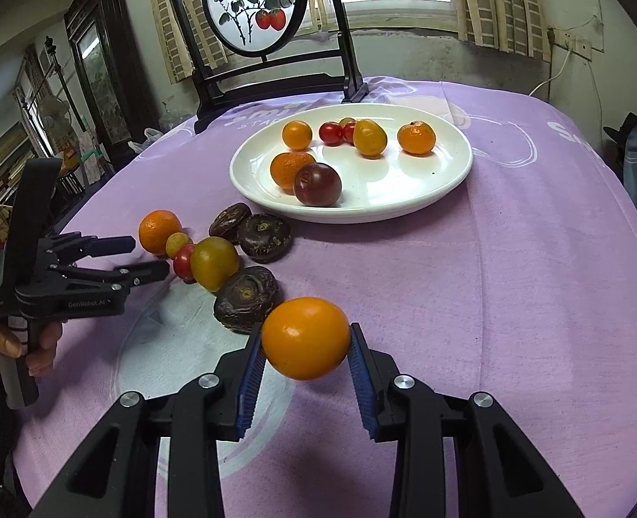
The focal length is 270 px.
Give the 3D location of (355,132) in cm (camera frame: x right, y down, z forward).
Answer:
(4.1, -13.8, 27.1)

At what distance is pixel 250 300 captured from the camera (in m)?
0.17

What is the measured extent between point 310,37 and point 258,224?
1.07m

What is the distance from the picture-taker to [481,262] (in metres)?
0.17

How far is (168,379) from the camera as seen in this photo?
6.01 inches

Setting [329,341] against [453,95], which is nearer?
[329,341]

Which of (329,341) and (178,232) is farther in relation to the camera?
(178,232)

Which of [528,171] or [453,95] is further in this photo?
[453,95]

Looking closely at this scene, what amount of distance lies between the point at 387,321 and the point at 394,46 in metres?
1.07

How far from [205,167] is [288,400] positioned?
0.34 m

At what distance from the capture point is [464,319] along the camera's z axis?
148 millimetres

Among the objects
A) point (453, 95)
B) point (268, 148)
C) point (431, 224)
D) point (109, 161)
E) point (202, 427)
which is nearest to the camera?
point (202, 427)

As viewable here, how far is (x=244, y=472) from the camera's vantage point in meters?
0.11

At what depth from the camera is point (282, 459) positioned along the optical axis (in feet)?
0.37

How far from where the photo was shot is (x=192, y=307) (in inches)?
7.60

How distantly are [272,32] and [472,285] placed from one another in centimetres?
50.8

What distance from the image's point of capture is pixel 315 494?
0.320ft

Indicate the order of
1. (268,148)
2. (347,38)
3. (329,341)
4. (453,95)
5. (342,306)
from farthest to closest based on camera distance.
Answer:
(453,95) > (347,38) > (268,148) > (342,306) > (329,341)

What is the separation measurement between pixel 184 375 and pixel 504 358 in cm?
20.2

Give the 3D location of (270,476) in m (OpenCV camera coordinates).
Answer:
(-0.024, 0.114, 0.107)

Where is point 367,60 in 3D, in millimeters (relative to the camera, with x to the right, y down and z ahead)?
(201, -786, 849)

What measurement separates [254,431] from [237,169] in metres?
0.24

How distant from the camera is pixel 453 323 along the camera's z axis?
14.8cm
